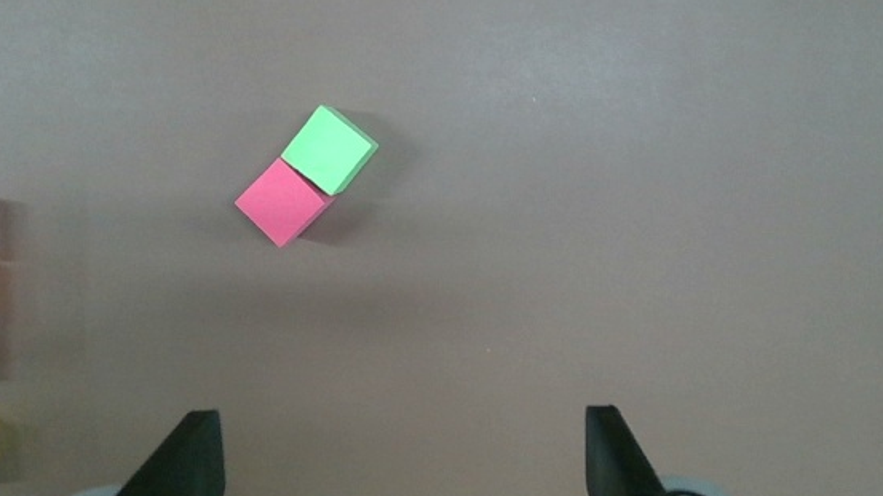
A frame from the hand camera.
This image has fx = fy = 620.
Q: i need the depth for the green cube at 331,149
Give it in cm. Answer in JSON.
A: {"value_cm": 55.1}
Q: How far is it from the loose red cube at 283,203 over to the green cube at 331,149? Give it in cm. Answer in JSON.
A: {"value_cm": 6.6}
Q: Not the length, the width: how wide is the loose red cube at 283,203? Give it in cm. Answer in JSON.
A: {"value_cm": 6.2}
